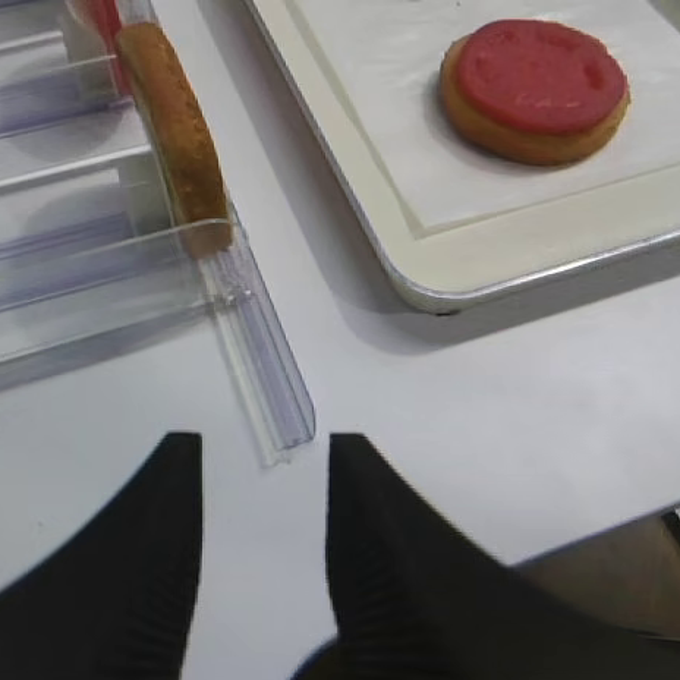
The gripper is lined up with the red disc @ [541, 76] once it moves 14.4 cm right and 5.0 cm up.
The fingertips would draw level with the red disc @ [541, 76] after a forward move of 28.5 cm.
